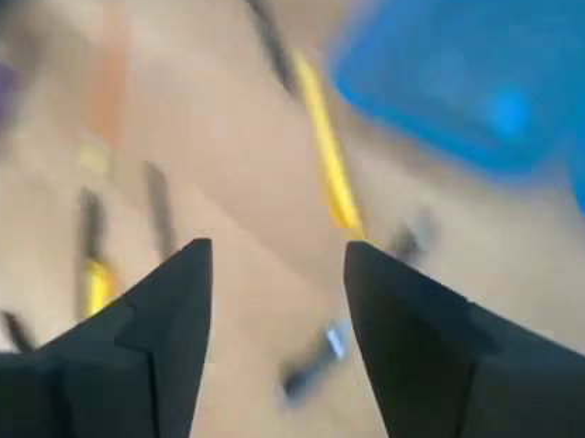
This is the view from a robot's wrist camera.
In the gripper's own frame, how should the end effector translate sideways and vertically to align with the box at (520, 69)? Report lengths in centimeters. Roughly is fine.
right: 15 and up: 3
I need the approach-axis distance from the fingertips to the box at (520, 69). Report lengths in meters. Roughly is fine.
0.17
